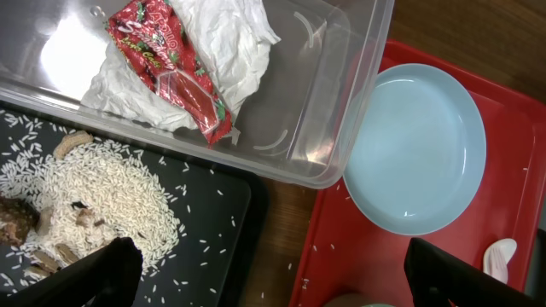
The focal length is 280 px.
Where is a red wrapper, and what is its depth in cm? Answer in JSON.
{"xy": [171, 63], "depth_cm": 22.3}
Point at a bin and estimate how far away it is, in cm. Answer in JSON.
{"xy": [332, 94], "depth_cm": 28.8}
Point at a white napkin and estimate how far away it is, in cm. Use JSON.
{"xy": [235, 34], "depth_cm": 23.1}
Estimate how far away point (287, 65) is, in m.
0.281
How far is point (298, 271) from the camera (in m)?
0.289
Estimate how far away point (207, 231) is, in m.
0.266
